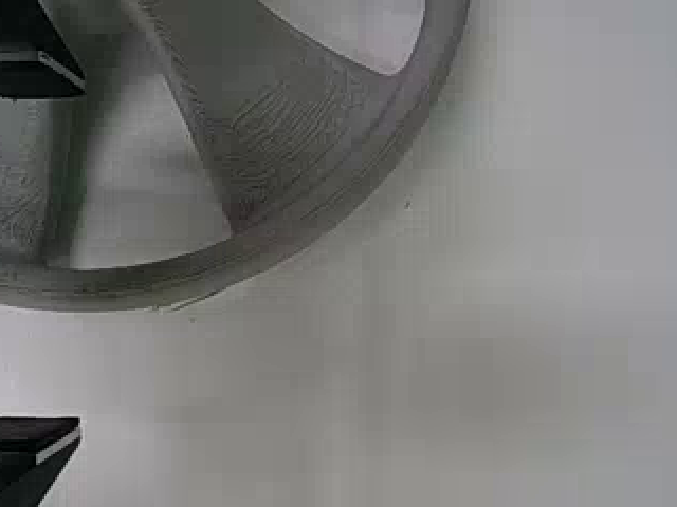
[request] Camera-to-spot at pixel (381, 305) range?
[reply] 0.210 m.
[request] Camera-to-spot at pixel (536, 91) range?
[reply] 0.227 m.
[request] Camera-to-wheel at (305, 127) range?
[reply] 0.187 m.
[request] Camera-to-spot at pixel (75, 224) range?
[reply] 0.189 m.
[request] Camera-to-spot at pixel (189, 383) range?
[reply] 0.196 m.
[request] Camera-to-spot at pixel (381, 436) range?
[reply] 0.206 m.
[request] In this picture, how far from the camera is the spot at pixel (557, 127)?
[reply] 0.227 m.
